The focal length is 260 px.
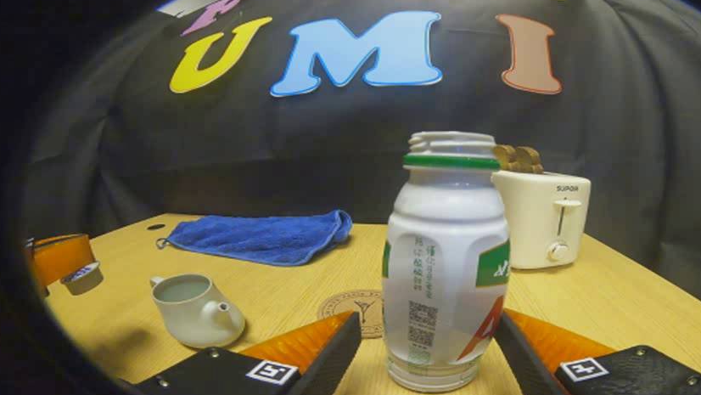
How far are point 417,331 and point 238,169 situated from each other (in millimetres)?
635

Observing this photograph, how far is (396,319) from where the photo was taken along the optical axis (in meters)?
0.116

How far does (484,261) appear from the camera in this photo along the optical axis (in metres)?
0.092

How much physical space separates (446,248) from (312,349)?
0.078 meters

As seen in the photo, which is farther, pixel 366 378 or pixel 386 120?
pixel 386 120

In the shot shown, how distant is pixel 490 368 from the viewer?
0.132 metres

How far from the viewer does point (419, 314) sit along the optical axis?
4.12 inches

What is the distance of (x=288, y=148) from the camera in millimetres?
562

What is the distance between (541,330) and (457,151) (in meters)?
0.107

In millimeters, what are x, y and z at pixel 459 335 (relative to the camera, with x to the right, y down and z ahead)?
(50, 76, 99)

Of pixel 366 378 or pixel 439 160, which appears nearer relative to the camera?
pixel 439 160

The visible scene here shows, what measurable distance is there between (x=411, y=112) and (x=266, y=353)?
1.664ft

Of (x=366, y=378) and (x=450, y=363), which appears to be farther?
(x=366, y=378)

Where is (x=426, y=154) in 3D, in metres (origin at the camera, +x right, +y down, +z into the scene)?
(0.031, -0.022, 0.105)

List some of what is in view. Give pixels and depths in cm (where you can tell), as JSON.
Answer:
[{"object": "table", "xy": [629, 313]}, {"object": "open teapot", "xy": [192, 311]}, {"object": "upright bottle", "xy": [446, 279], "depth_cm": 9.5}, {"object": "lid", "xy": [82, 277]}]

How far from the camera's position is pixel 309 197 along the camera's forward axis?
580 millimetres

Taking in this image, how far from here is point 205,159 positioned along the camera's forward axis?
0.612 metres

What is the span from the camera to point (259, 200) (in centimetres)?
61.7
